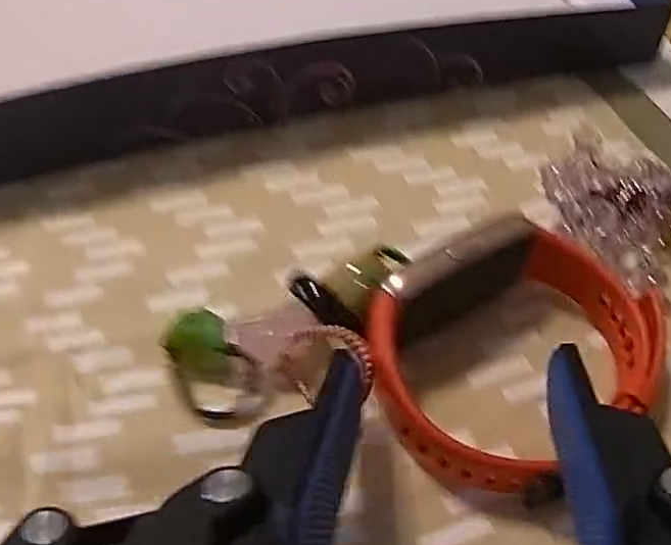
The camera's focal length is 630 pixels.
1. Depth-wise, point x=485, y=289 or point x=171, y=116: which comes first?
point x=485, y=289
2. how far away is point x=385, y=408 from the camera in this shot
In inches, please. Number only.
5.3
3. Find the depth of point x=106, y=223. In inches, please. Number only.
6.9
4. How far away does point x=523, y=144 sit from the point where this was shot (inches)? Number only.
8.0
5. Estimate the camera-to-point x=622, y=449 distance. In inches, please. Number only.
3.3
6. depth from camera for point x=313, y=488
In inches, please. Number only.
3.4
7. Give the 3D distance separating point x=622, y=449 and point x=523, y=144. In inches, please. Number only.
5.5
